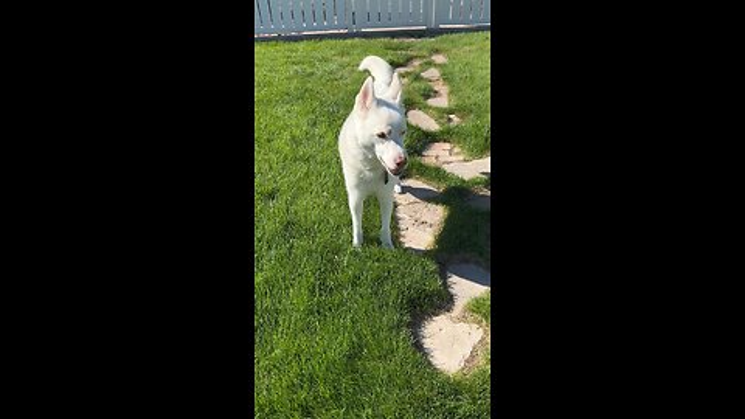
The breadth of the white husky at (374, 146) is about 0.3 meters.
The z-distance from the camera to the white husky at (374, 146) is 2.7 meters.
